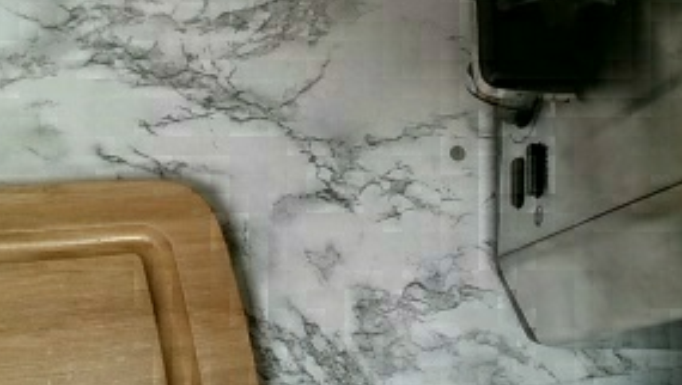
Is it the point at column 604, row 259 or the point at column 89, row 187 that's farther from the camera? The point at column 89, row 187.
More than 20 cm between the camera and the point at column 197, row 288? Yes.
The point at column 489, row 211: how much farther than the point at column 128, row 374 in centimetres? 4.2 cm.
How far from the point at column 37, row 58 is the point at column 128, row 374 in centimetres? 11.6 cm.
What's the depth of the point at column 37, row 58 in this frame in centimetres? 26.7 cm.
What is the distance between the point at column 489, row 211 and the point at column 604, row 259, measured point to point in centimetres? 9.6 cm.
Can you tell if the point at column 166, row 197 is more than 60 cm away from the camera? No.
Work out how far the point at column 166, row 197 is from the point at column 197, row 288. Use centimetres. 3.1 cm.
